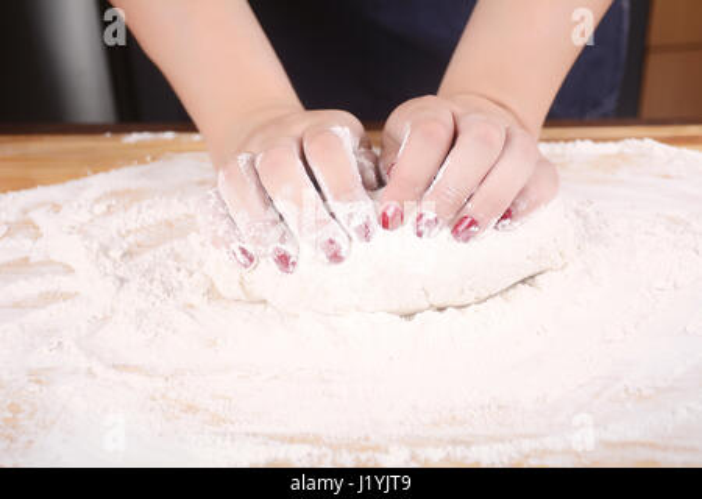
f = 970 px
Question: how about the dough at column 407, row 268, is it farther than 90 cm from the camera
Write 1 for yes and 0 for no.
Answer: 0

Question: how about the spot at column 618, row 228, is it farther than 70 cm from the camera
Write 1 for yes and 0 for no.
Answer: 0

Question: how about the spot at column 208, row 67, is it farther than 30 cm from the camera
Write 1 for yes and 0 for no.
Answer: 1

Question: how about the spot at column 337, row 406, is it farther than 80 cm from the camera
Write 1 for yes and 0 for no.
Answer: 0

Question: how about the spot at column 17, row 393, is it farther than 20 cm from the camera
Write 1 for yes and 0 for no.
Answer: 1

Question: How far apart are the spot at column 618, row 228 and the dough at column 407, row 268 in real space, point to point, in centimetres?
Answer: The spot at column 618, row 228 and the dough at column 407, row 268 are 13.8 cm apart.

